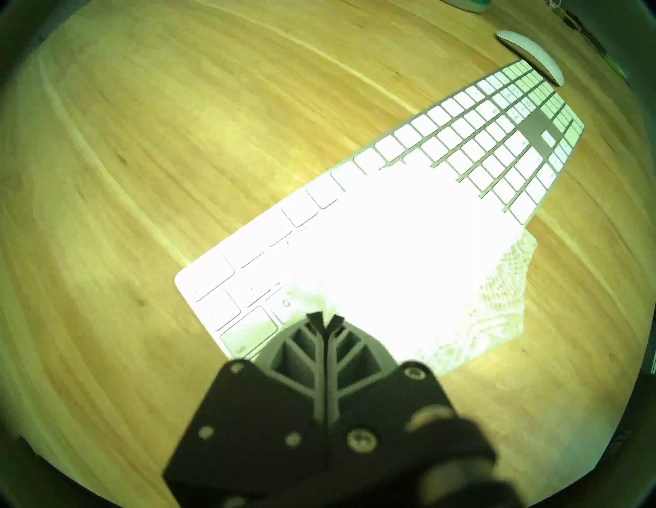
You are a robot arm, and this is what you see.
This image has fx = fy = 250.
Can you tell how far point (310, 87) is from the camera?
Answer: Roughly 18.6 centimeters
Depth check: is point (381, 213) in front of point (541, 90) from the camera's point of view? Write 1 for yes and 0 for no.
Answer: 1
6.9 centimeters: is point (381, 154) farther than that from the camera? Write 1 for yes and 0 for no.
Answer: 1
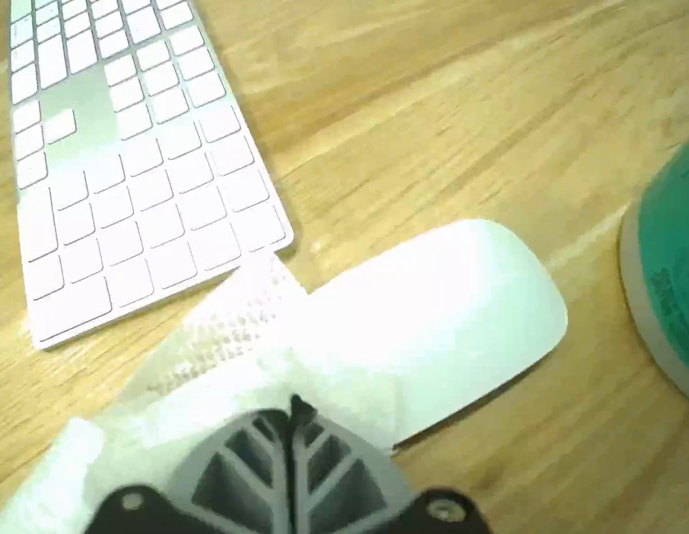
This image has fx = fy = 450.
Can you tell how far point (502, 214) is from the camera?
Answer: Roughly 18.5 centimeters
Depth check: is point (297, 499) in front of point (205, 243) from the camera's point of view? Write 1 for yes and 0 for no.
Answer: 1
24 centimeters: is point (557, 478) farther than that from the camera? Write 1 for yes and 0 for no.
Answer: 0
